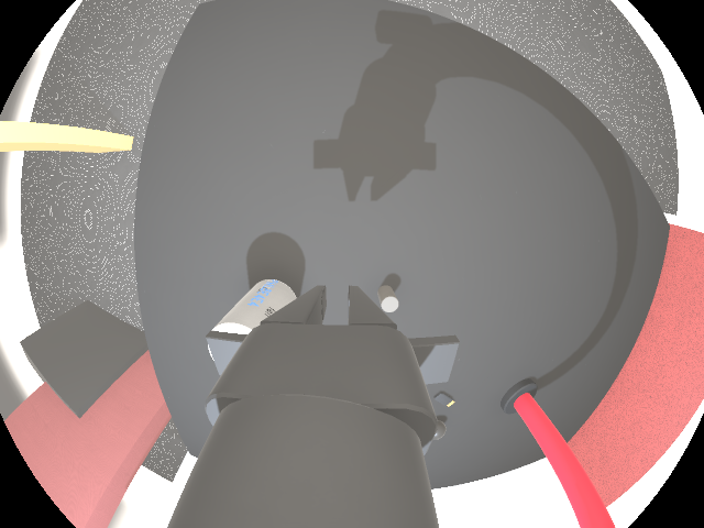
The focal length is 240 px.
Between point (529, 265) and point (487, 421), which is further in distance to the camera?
point (487, 421)

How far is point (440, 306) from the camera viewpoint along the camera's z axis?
0.999ft

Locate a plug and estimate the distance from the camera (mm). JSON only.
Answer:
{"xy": [443, 398], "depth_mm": 346}

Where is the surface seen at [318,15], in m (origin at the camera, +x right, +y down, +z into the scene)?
(-0.045, -0.336, 0.193)

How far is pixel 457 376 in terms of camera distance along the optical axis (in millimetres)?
342

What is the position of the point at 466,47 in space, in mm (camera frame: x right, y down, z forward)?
(162, -304, 207)

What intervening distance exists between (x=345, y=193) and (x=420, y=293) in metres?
0.157

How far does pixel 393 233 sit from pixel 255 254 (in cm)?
17.1

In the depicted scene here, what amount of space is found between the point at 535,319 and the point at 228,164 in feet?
1.721

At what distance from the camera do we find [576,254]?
291 millimetres

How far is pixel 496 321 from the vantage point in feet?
1.036

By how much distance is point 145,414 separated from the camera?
64.9cm

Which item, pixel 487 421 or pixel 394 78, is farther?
pixel 487 421

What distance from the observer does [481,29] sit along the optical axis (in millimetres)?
681

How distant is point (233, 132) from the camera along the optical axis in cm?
23.8

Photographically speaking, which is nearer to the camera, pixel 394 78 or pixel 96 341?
pixel 394 78

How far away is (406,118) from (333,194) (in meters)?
0.128

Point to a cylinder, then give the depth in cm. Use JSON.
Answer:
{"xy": [387, 298], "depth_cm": 25.9}

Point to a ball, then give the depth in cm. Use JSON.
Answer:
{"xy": [440, 430], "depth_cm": 33.8}

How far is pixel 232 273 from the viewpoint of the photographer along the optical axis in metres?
0.286
